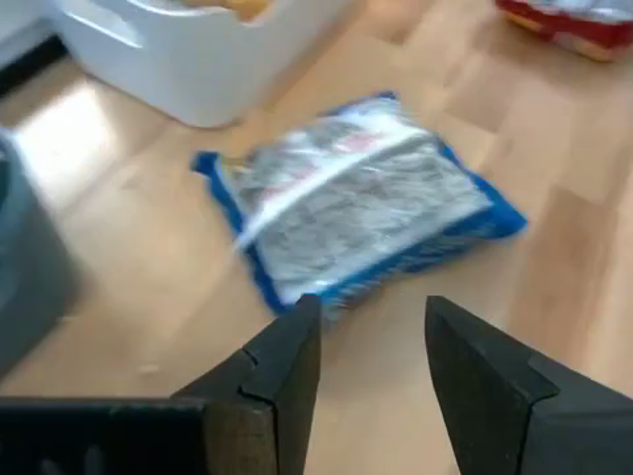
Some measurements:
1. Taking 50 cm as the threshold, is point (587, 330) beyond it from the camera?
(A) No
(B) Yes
(A)
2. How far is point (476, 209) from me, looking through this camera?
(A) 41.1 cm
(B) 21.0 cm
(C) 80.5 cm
(B)
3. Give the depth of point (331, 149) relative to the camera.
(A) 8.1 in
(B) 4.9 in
(A)
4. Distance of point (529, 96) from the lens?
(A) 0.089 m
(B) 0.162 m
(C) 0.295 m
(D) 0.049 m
(C)
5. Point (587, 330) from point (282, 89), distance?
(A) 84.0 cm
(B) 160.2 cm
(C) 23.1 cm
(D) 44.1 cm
(C)
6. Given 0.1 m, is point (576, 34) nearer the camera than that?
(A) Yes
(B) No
(B)
